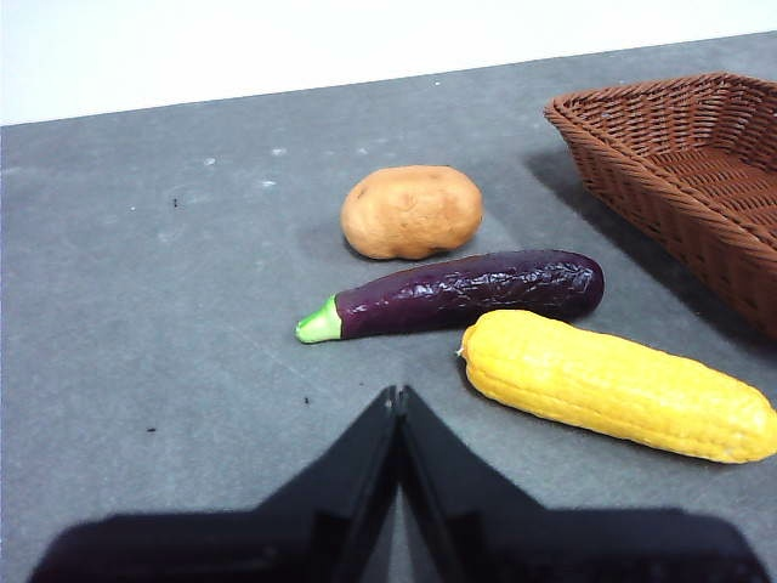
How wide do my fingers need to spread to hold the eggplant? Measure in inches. 1.5
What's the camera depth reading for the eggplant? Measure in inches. 11.5
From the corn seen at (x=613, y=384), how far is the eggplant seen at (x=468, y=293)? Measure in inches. 3.6
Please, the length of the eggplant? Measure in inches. 6.1
